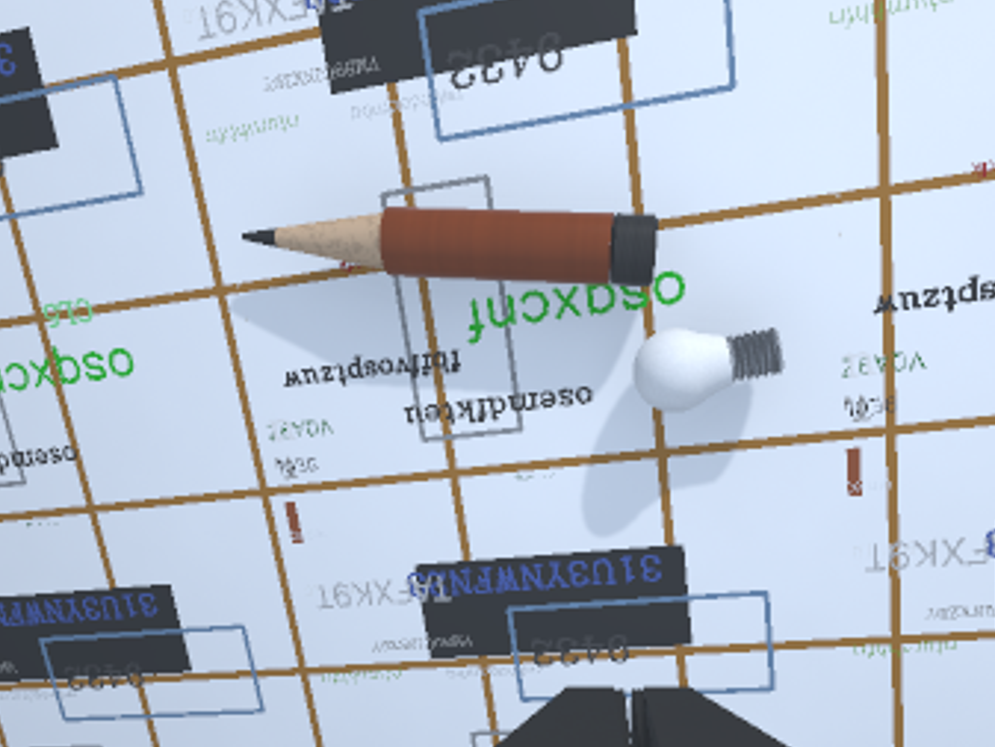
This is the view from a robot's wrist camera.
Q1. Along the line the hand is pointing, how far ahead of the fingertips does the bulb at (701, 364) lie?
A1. I'd say 8.3 cm.

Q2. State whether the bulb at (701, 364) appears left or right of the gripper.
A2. My answer: right.

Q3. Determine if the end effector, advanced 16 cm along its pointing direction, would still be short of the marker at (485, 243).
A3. No

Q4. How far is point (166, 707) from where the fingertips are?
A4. Distance is 19.4 cm.

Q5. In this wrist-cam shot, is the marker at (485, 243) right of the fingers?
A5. No

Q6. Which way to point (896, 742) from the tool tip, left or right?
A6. Right, no doubt.

